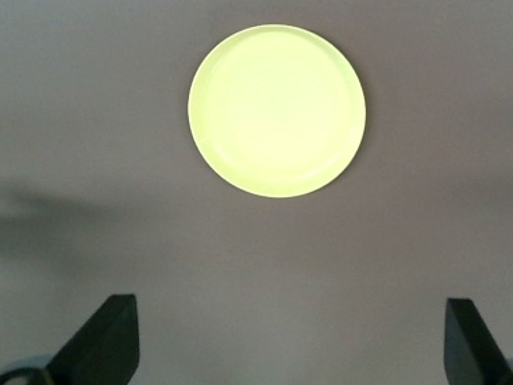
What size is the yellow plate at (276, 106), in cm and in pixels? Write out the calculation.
Physical size: about 18.7 cm
Opposite edges: (188, 110), (365, 110)
Size in pixels = 365 - 188 = 177 px
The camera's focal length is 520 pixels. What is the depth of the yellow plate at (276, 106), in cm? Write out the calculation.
Distance = focal length * physical size / size in pixels = 520 * 18.7 / 177 = 54.9 cm
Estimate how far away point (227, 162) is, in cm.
57.3
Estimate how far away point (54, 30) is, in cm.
54.9
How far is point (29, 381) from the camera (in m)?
0.106
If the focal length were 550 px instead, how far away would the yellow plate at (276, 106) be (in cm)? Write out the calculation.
Distance = focal length * physical size / size in pixels = 550 * 18.7 / 177 = 58.1 cm
